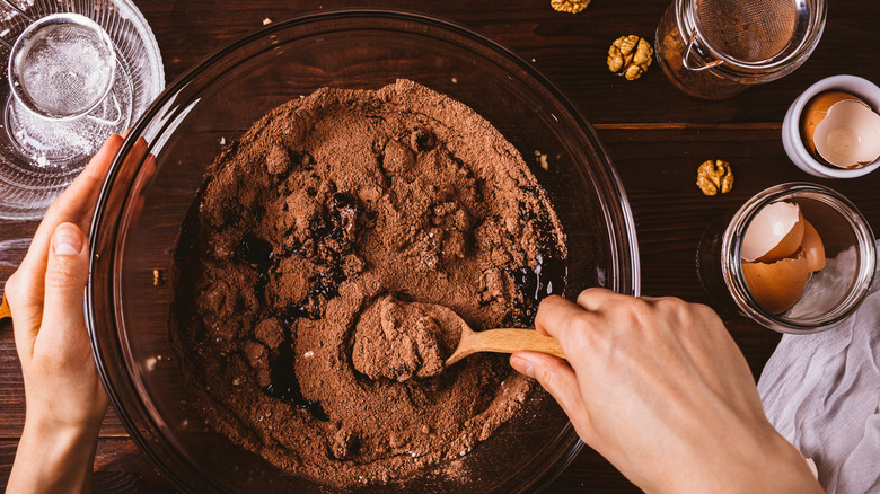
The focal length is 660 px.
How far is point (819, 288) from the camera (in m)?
0.406
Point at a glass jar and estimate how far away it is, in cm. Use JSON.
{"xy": [821, 287], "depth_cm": 40.6}
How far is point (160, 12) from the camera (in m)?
0.410
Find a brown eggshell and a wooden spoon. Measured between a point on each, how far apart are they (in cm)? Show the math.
Brown eggshell: at (777, 282), depth ≈ 38.7 cm
Wooden spoon: at (492, 337), depth ≈ 35.4 cm
Offset across the image ≈ 17.3 cm
Depth offset = 38.7 - 35.4 = 3.3 cm
Straight-line distance = √(offset across the image² + depth offset²) = √(17.3² + 3.3²) = 17.6 cm
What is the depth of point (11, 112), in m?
0.436
